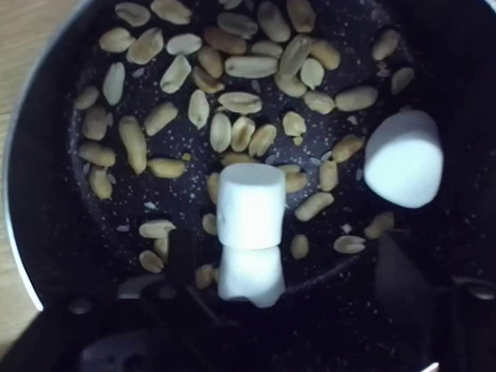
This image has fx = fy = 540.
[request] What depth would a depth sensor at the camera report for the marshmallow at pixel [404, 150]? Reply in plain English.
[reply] The camera sees the marshmallow at pixel [404, 150] at a depth of 19.3 cm.
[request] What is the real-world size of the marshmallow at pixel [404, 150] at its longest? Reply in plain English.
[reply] The maximum extent of the marshmallow at pixel [404, 150] is roughly 3.7 cm.
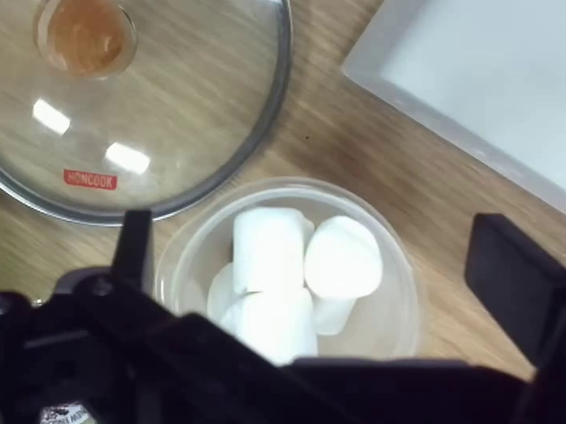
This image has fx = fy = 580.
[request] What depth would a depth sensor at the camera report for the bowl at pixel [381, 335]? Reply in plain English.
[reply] The camera sees the bowl at pixel [381, 335] at a depth of 21.1 cm.
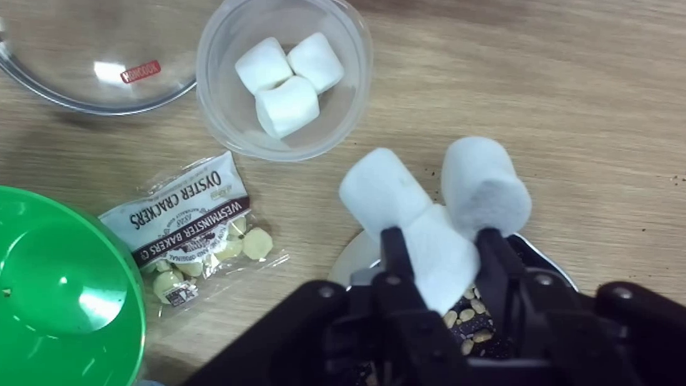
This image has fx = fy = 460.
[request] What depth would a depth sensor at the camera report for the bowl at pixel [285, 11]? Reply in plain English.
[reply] The camera sees the bowl at pixel [285, 11] at a depth of 23.9 cm.
